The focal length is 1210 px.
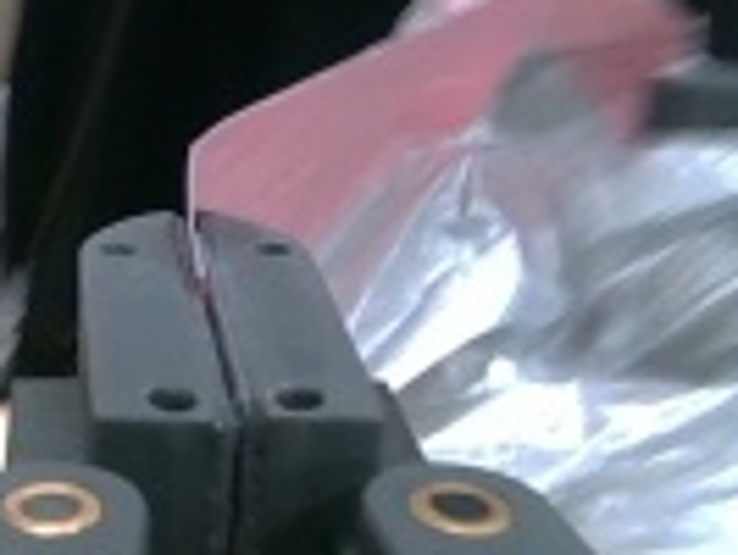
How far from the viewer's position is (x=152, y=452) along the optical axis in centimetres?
8.1

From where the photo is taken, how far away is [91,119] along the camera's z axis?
151.7 centimetres

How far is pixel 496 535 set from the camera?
0.07m

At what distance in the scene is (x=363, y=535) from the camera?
7.5 centimetres

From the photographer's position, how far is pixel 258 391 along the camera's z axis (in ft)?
0.28

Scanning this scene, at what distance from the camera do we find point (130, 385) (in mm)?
84

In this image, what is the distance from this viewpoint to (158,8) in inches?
59.07

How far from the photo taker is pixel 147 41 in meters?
1.51
